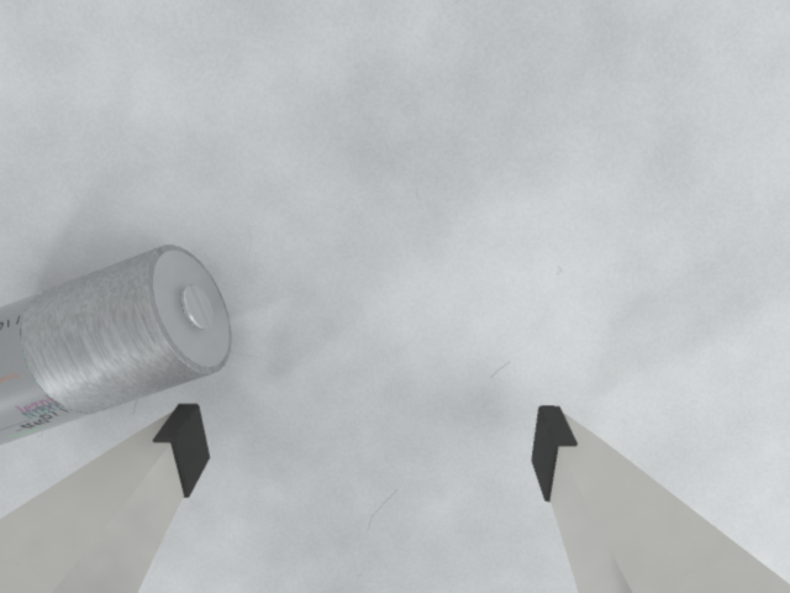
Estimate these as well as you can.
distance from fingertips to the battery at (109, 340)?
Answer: roughly 6.4 cm
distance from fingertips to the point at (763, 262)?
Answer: roughly 11.1 cm
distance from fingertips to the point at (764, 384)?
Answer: roughly 10.8 cm
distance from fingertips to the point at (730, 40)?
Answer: roughly 13.0 cm
